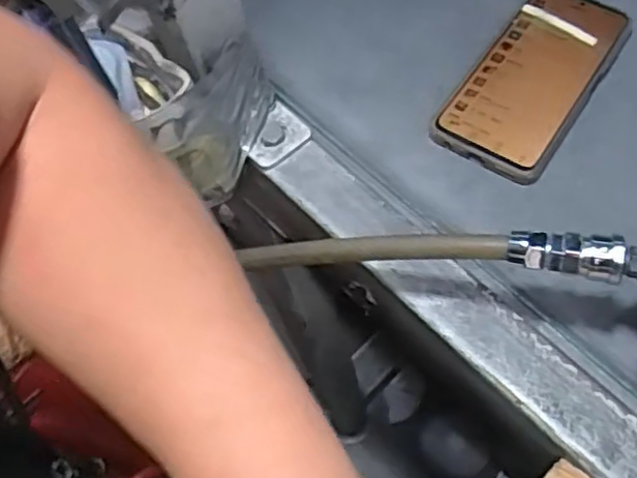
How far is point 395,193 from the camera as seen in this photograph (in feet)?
1.383

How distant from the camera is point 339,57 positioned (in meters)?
0.495

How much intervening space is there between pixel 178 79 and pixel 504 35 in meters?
0.225

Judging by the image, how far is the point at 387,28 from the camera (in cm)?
50.1

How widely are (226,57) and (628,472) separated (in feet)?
1.004

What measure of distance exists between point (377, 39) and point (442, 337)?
9.34 inches

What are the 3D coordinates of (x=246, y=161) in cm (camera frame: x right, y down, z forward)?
(-4.4, -5.0, 45.1)

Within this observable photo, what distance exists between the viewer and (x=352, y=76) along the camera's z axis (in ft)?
1.575

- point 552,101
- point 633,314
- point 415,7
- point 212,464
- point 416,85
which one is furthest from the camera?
point 415,7

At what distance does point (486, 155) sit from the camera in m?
0.420

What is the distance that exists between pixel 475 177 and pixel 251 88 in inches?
5.82

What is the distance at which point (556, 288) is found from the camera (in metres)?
0.375

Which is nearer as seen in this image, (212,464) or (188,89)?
(212,464)

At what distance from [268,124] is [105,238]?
0.691 feet

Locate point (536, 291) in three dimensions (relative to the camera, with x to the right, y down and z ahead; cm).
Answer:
(12.3, 3.0, 37.7)

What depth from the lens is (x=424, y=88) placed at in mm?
460

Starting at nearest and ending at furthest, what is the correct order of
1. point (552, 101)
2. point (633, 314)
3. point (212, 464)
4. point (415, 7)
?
point (212, 464), point (633, 314), point (552, 101), point (415, 7)

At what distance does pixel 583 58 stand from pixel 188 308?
323 mm

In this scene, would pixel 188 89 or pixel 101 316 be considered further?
pixel 188 89

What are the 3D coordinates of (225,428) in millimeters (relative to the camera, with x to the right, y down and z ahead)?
(-29, 62, 237)

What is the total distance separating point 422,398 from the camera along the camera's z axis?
3.557 ft

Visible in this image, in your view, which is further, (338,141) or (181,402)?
(338,141)

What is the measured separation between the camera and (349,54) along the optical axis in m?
0.494
